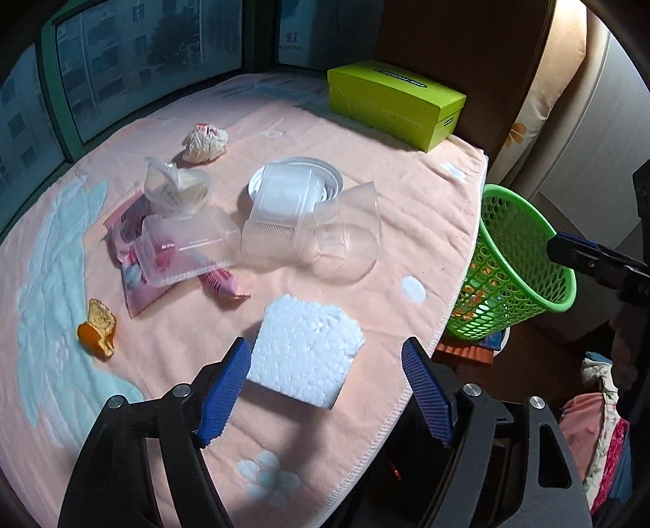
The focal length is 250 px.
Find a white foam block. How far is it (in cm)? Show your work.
Pixel: (305, 349)
Opposite edges: (259, 332), (351, 365)
Span in the image = sqrt((351 - 259)**2 + (365 - 332)**2) = 98 px
Actual span ~ 5.9 cm
Distance = focal length * actual span / span in the image = 250 * 5.9 / 98 = 15.1 cm
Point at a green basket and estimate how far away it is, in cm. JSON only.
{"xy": [513, 283], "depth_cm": 26.7}
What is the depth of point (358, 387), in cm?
15.8
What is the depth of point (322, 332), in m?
0.150
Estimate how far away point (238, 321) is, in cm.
17.7
